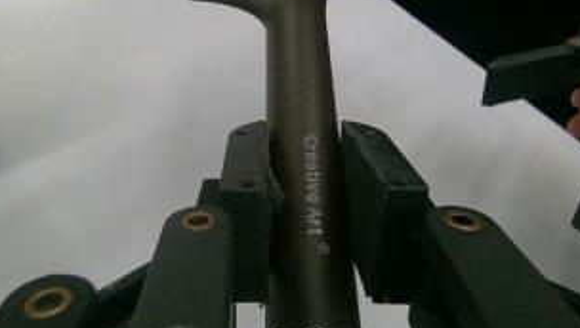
Could you tell me how far apart the point at x=271, y=208 and the point at x=233, y=0 really are?
A: 7.2 centimeters B: 15.4 centimeters C: 4.9 centimeters D: 10.5 centimeters
-> A
What's the distance from my viewpoint to the point at x=319, y=319?
A: 7.8 centimeters B: 2.6 centimeters C: 4.5 centimeters
-> A
How much farther from the viewer is the point at x=247, y=88 than the point at x=271, y=208?
A: 16.7 centimeters B: 9.7 centimeters
-> A
Judging from the image, how far is the point at x=189, y=8 from the point at x=187, y=10?
-> 0.3 centimeters
Need to know the nearer one: the point at x=189, y=8 or the point at x=233, y=0.
A: the point at x=233, y=0 B: the point at x=189, y=8
-> A
